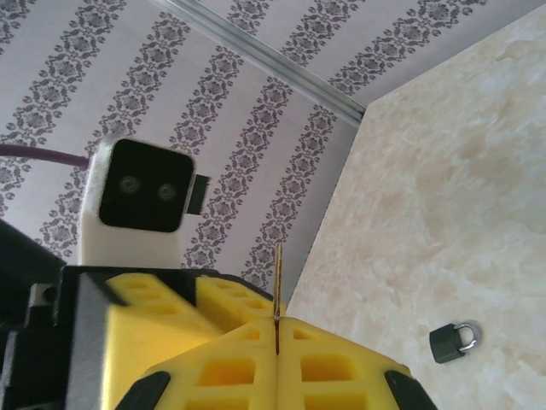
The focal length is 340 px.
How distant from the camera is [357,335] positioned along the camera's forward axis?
47.3 cm

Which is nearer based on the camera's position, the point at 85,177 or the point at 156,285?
the point at 156,285

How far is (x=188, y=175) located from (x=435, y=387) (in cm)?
32.6

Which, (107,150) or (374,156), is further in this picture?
(374,156)

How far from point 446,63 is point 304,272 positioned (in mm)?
472

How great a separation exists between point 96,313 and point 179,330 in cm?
3.2

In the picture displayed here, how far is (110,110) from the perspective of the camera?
27.20 inches

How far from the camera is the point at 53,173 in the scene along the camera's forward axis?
652mm

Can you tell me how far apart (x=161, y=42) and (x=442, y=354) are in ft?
2.513

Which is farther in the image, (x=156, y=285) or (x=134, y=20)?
(x=134, y=20)

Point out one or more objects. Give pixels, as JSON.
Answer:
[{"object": "key", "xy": [277, 273]}]

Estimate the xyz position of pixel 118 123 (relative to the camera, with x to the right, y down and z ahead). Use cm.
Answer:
(-32.3, -17.7, 69.5)

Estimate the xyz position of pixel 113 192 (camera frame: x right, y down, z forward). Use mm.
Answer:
(-74, -7, 154)

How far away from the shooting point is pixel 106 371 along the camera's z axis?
94mm

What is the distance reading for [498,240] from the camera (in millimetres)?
340

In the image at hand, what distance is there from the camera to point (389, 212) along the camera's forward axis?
534 mm

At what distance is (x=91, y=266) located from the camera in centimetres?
14.5

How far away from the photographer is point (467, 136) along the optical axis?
449 millimetres
